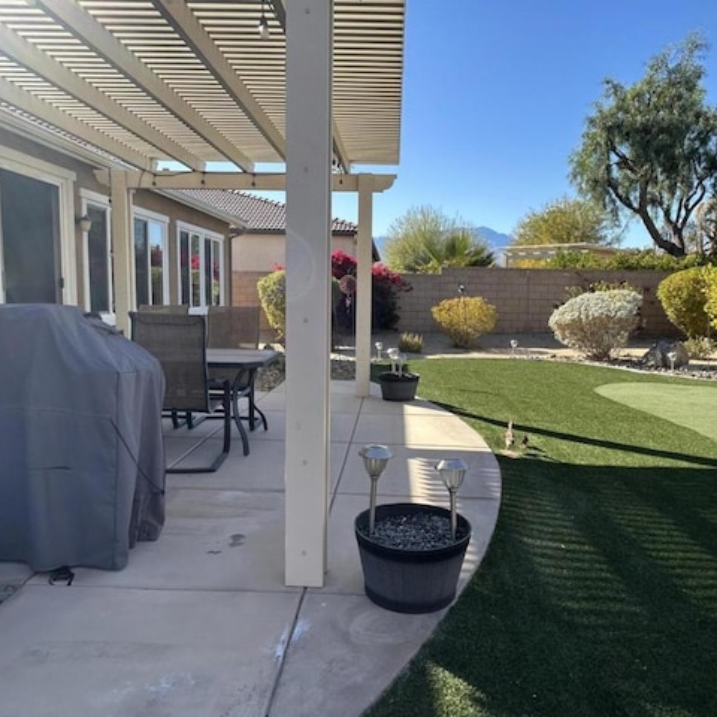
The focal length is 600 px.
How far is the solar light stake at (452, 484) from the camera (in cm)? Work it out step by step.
Edges: (439, 460), (457, 539)
Actual size ≈ 33.9 cm
Size in the image = sqrt((457 - 439)^2 + (539 - 460)^2) = 81 px
Distance = focal length * actual size / size in the image = 600 * 33.9 / 81 = 251.1 cm
